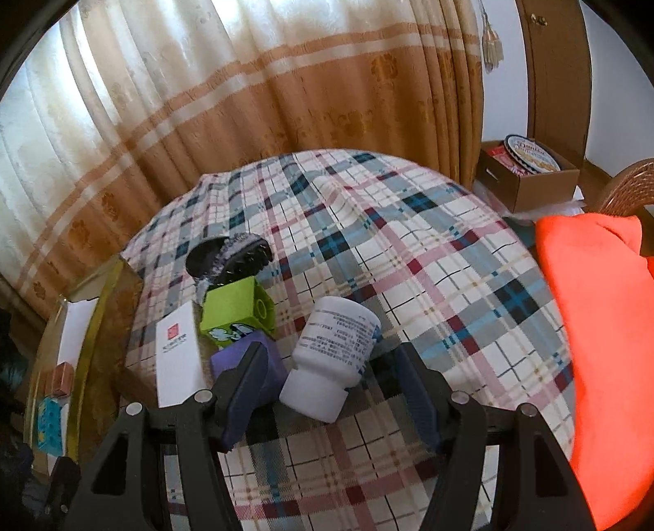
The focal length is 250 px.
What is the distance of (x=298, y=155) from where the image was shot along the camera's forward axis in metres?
0.32

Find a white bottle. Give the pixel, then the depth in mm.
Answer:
[333, 355], 103 mm

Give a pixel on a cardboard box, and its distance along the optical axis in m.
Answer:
(528, 180), 0.543 m

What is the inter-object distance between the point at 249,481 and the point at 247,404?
7.0cm

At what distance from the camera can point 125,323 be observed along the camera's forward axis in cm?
20.0

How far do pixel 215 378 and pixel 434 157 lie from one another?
71.0 centimetres

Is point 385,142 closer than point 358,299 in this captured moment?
No

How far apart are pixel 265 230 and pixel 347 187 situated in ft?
0.28

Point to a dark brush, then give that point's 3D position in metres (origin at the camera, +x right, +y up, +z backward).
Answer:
(231, 261), at (-0.071, 0.004, -0.179)

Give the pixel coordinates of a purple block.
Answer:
[273, 373]

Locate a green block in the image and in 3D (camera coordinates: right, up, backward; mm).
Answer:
(239,312), at (-51, -27, -138)

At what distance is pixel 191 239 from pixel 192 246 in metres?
0.01

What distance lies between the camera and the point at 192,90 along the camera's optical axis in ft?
1.21

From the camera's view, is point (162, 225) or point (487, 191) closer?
point (162, 225)

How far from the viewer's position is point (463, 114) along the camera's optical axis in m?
0.53

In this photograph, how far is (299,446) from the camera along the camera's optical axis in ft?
0.34

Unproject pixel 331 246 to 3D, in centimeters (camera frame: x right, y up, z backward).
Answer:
(0.3, 1.4, -19.3)

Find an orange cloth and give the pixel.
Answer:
(606, 347)

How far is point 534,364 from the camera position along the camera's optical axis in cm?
8.7

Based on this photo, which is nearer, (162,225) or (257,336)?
(257,336)

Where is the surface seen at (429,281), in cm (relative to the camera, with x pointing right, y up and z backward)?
(6.0, -0.9, -14.1)

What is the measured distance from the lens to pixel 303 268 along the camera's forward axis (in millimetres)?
188

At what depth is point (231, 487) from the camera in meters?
0.09
